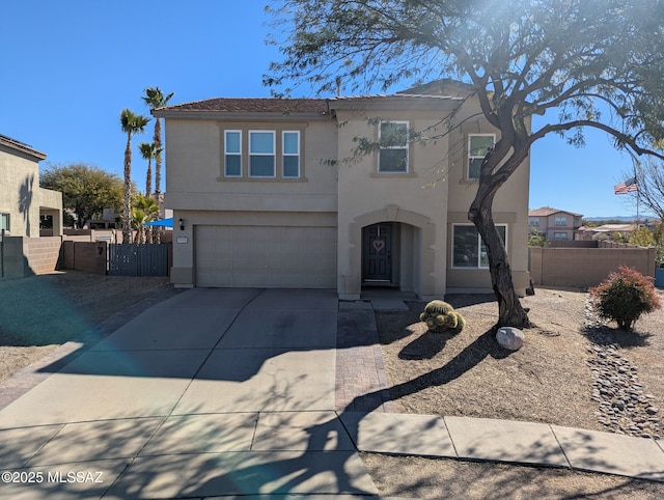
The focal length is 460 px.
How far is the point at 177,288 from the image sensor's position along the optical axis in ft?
47.2

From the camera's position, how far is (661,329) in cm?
1043

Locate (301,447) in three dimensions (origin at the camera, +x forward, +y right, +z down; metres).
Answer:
(4.97, -0.33, 2.15)

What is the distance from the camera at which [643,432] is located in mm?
5676

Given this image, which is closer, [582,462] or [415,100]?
[582,462]

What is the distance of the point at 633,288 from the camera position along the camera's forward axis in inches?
384

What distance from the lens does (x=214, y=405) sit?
19.8ft

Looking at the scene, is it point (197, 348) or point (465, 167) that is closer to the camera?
point (197, 348)

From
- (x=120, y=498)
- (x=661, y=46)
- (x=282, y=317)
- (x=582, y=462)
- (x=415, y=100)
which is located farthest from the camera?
(x=415, y=100)

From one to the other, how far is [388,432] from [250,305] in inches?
274

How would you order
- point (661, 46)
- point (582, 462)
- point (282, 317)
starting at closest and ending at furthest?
point (582, 462) < point (661, 46) < point (282, 317)

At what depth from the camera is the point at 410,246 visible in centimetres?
1418

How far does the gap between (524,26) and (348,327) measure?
672 centimetres

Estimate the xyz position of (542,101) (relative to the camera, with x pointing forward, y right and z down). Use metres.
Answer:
(9.17, 4.22, -2.99)

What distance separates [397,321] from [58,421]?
6.79m

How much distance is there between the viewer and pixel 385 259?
15062 mm

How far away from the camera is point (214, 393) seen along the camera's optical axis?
640cm

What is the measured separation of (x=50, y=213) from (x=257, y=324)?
2431 cm

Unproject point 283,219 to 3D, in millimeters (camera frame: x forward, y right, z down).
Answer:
(14617, -1543, -979)

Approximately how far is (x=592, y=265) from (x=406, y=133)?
10.7 meters

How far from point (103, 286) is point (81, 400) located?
9498 mm

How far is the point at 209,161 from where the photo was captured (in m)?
14.3

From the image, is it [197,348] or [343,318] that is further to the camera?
[343,318]
